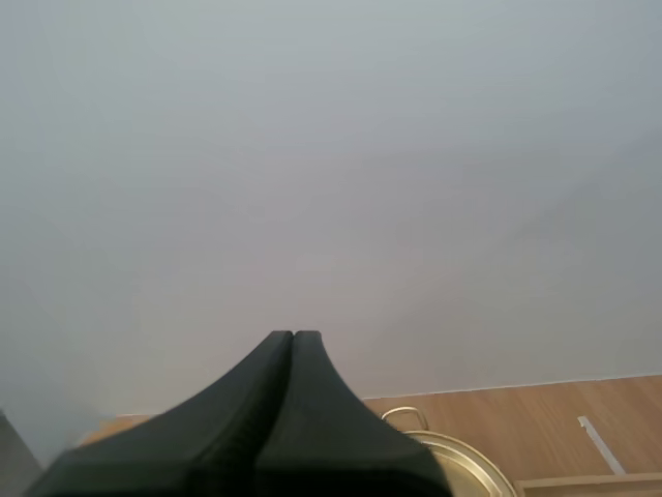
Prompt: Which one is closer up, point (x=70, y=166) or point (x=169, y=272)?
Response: Point (x=70, y=166).

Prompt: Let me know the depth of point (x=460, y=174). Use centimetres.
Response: 42 centimeters.

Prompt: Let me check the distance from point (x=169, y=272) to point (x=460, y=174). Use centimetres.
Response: 35 centimeters.

